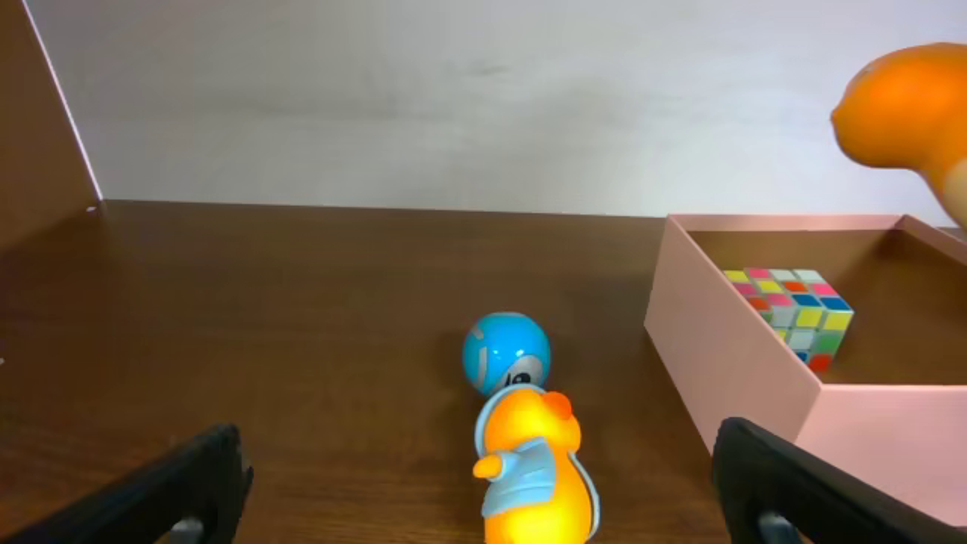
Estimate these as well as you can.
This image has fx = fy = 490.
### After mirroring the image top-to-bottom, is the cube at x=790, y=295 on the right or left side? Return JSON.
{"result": "right"}

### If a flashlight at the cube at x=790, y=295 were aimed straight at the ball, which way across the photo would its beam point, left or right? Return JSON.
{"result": "left"}

